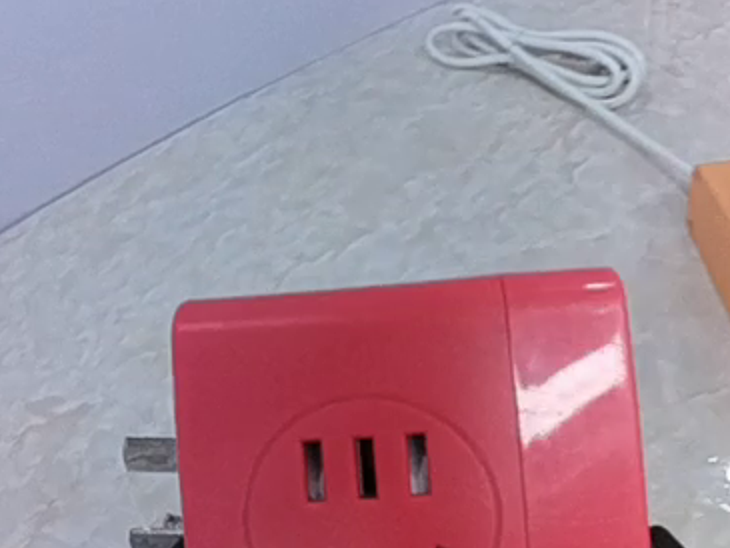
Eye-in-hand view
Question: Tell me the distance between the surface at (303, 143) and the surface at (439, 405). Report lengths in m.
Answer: Roughly 0.438 m in a straight line.

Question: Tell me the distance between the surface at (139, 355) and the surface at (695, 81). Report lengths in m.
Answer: Roughly 0.419 m in a straight line.

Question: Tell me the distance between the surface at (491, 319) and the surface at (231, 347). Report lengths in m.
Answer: Roughly 0.032 m in a straight line.

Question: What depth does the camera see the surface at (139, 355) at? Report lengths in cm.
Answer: I'd say 39.3 cm.

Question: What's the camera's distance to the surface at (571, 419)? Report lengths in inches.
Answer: I'd say 3.2 in.

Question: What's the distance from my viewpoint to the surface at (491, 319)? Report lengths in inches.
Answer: Approximately 3.3 in.

